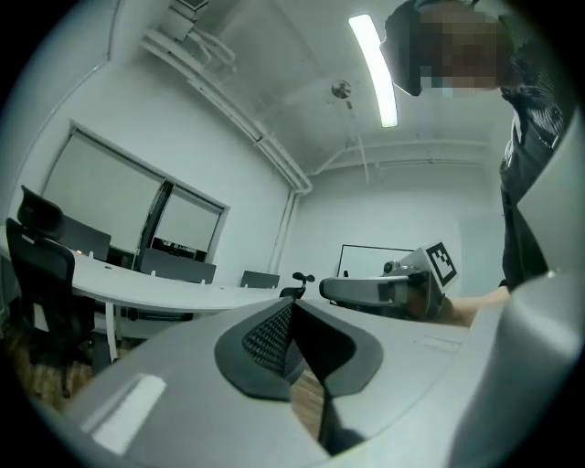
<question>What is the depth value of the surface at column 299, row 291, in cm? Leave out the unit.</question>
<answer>168.3</answer>
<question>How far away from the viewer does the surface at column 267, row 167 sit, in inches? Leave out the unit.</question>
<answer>90.4</answer>
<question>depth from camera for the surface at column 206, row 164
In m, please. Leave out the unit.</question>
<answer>1.455</answer>
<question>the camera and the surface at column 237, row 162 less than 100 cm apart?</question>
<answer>no</answer>
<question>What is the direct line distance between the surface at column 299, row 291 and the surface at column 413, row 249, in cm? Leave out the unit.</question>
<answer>176.3</answer>
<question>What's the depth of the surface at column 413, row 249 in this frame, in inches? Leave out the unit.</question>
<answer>63.9</answer>
